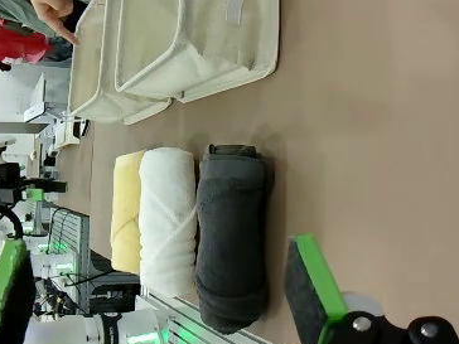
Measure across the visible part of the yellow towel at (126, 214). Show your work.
True size ≈ 21.4 cm
Endpoints: (124, 270), (129, 153)
Size in the image = √((129 − 124)² + (270 − 153)²) = 117 px
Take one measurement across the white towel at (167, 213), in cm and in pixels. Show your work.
True size ≈ 21.3 cm
Endpoints: (167, 148), (167, 295)
Size in the image = 295 − 148 = 147 px
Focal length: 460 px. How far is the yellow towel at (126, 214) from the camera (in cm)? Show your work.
Distance = focal length × true size ÷ size in the image = 460 × 21.4 ÷ 117 = 84.1 cm
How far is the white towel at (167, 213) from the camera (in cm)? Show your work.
Distance = focal length × true size ÷ size in the image = 460 × 21.3 ÷ 147 = 66.7 cm
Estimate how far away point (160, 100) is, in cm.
79.3
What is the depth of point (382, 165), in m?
0.364
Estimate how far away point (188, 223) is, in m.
0.644
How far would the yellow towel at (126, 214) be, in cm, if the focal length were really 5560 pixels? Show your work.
Distance = focal length × true size ÷ size in the image = 5560 × 21.4 ÷ 117 = 1017.0 cm
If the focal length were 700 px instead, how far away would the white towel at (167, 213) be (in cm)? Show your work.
Distance = focal length × true size ÷ size in the image = 700 × 21.3 ÷ 147 = 101.4 cm
